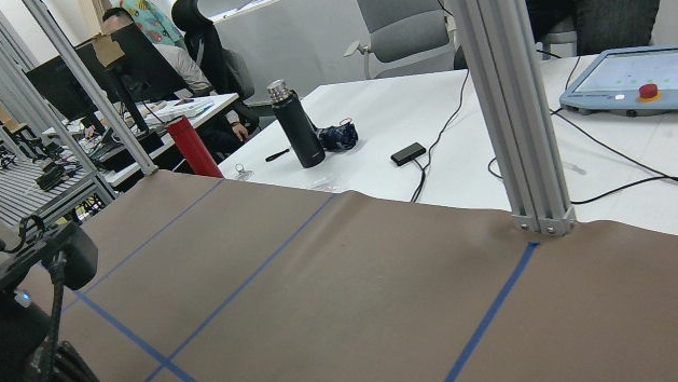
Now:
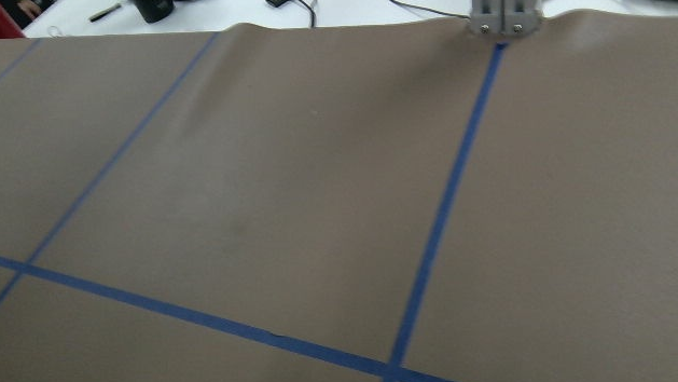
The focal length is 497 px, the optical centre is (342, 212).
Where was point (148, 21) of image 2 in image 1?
[304, 166]
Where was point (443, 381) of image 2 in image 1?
out of view
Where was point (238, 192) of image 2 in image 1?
[309, 334]
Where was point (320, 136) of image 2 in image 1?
[377, 299]
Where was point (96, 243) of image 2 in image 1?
[211, 353]
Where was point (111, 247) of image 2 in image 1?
[219, 359]
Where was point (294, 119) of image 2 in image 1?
[364, 280]
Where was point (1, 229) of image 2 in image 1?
[160, 329]
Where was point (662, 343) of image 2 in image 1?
out of view
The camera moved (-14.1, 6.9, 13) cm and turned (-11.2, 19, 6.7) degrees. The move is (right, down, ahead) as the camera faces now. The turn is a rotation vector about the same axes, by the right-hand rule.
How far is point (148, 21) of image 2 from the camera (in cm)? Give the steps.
In image 1: (304, 166)
Lens distortion: small
Corrected for the turn = (304, 166) rotated by (11.2, -19, -6.7) degrees = (110, 71)
Disparity in y = 71 - 21 = 50 px
Pixels from centre = 71 - 212 = -141 px
Depth = (focal length * move down - pixels from centre * move ahead) / disparity = (497 * 6.9 - (-141) * 13) / 50 = (3429.3 - (-1833)) / 50 = 5262.3 / 50 = 105.2 cm
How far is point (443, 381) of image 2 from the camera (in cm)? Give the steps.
In image 1: out of view, so can't triangulate
Depth ≈ 32.4 cm
